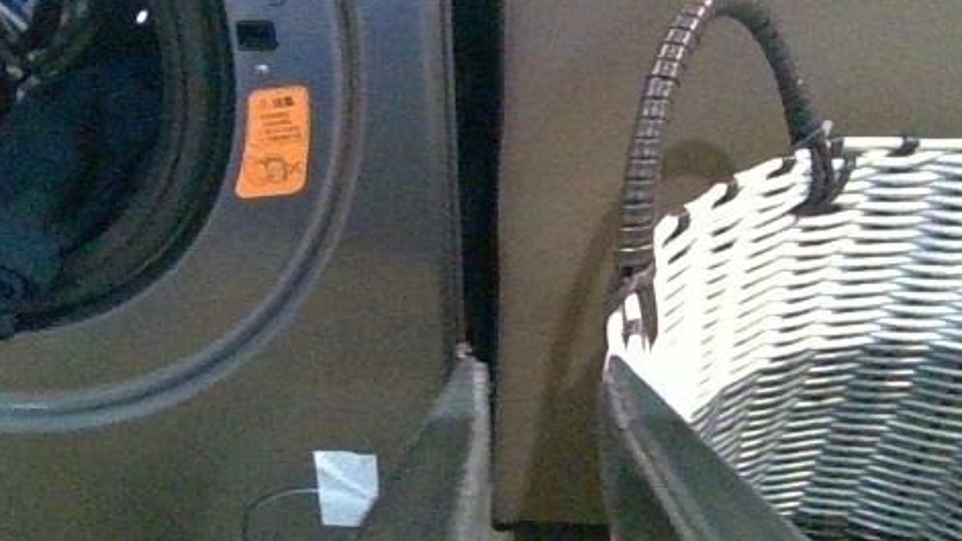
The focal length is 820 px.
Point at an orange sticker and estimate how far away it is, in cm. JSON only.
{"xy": [276, 160], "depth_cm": 42.1}
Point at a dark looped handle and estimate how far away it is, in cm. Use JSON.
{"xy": [634, 256], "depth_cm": 26.5}
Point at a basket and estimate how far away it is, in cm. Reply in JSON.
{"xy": [860, 329], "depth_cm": 43.0}
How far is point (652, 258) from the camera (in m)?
0.27
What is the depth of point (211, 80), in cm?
40.7
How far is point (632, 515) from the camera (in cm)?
8.5
